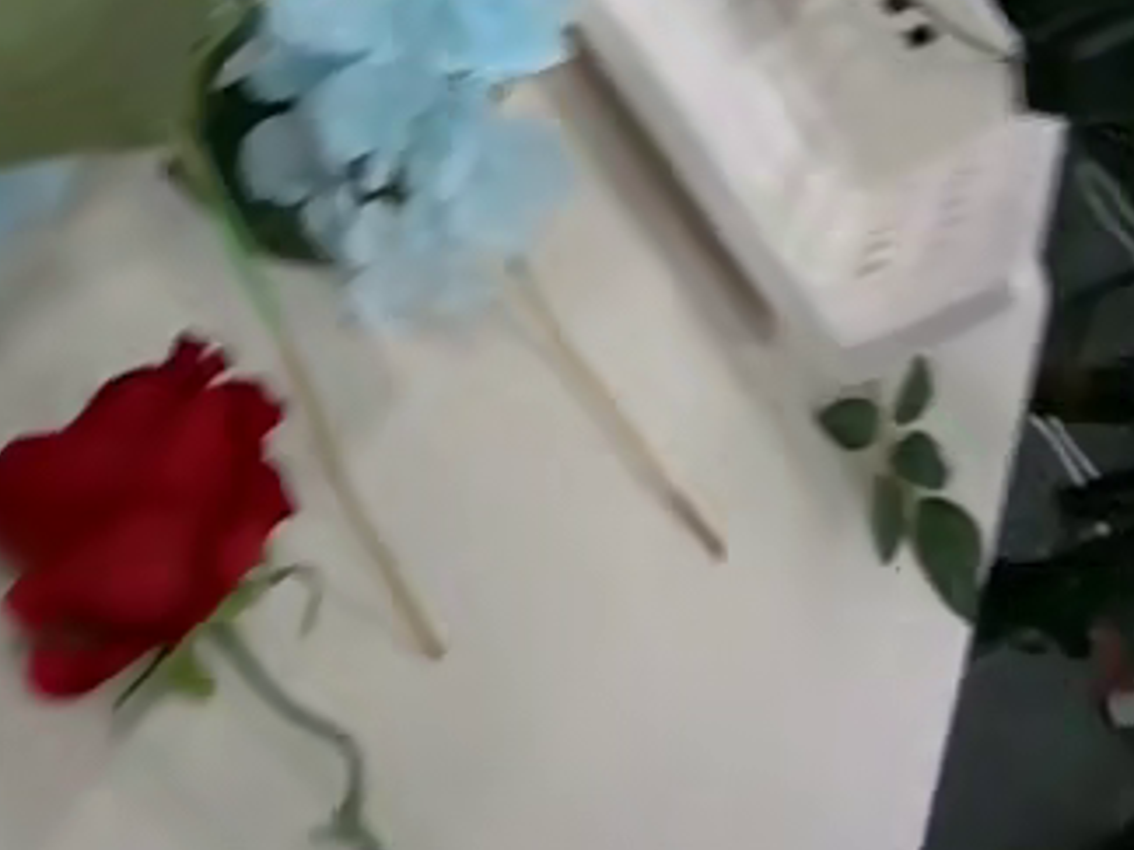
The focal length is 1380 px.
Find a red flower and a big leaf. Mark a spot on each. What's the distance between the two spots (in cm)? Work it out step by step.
Red flower: pixel (162, 498), depth ~ 33.4 cm
Big leaf: pixel (78, 40), depth ~ 31.1 cm
Gap in the image plane ~ 10.9 cm
Depth gap = 33.4 - 31.1 = 2.3 cm
Straight-line distance = sqrt(gap in the image plane**2 + depth gap**2) = sqrt(10.9**2 + 2.3**2) = 11.1 cm
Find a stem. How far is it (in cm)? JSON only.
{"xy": [355, 827], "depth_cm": 40.2}
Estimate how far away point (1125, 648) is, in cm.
269.1
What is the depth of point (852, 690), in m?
0.627
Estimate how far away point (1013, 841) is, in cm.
212.9
